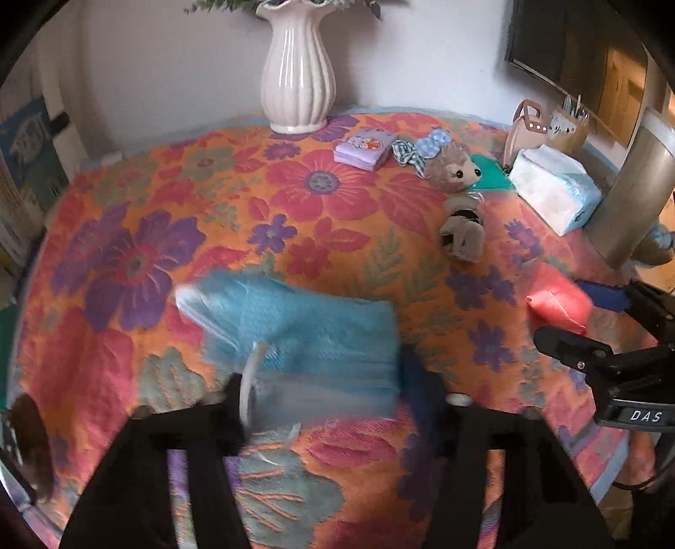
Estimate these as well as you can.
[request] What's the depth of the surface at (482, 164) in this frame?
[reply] 19.9 cm
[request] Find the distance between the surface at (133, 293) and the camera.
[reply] 13.7 cm
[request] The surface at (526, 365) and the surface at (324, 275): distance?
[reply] 13.6 cm
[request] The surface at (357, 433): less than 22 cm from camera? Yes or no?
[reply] yes
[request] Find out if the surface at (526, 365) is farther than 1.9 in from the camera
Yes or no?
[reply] yes
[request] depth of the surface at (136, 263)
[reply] 15.2 cm
